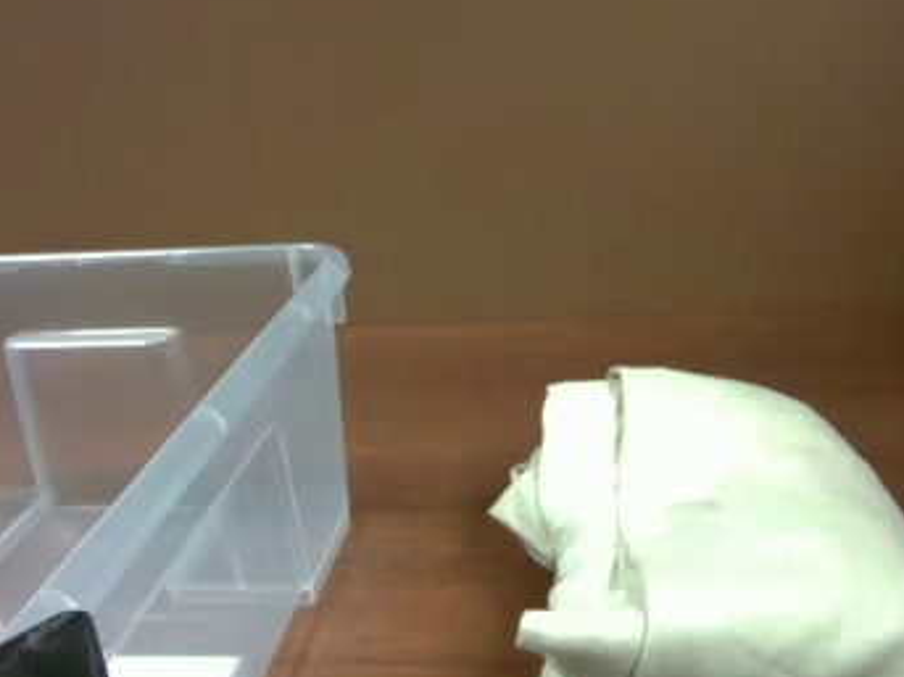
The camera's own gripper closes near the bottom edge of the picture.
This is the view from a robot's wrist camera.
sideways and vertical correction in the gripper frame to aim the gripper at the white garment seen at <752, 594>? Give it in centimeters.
6.6 centimeters right, then 11.1 centimeters down

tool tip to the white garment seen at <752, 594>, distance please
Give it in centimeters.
approx 19.1 centimeters

